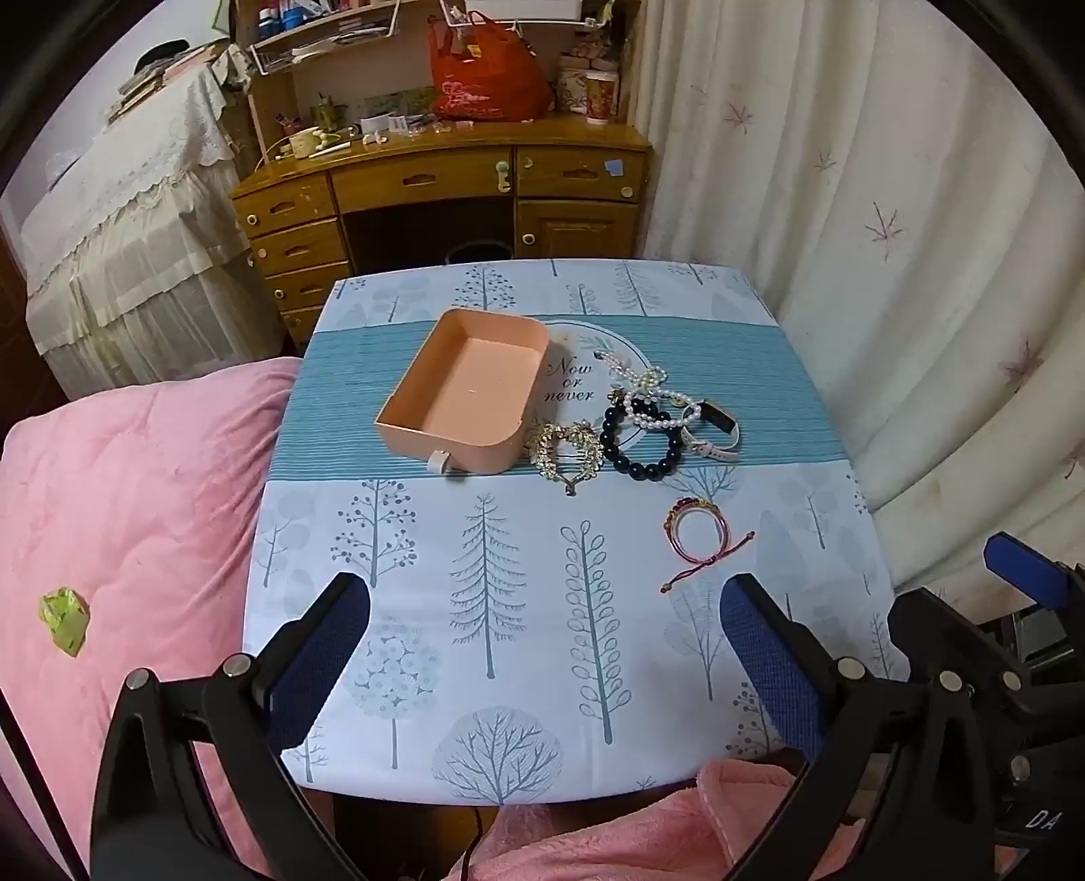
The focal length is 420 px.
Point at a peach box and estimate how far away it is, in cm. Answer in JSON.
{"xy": [461, 399], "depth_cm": 43.4}
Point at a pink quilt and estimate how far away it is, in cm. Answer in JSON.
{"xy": [182, 451], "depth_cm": 53.7}
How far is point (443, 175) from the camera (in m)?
0.868
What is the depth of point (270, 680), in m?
0.061
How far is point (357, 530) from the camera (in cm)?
35.6
